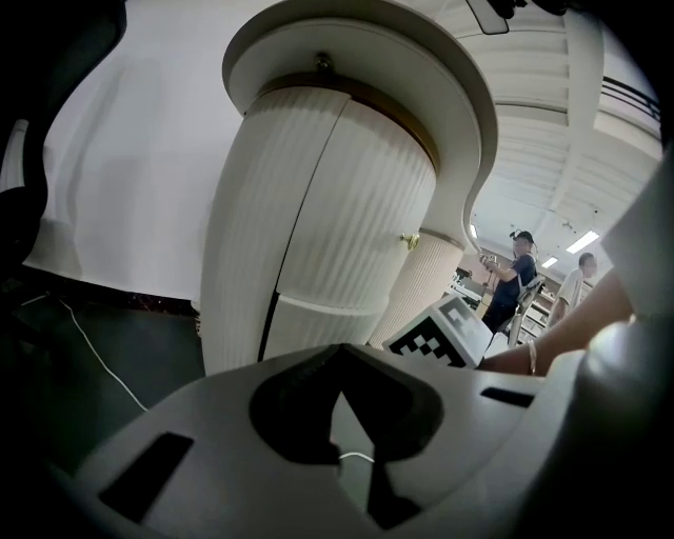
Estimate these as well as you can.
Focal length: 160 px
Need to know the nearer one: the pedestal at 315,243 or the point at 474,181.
pedestal at 315,243
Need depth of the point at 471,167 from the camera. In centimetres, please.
15.6
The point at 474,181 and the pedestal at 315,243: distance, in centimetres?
26.2
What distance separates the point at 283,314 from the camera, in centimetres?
16.1
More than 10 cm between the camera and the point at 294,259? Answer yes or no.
Yes.
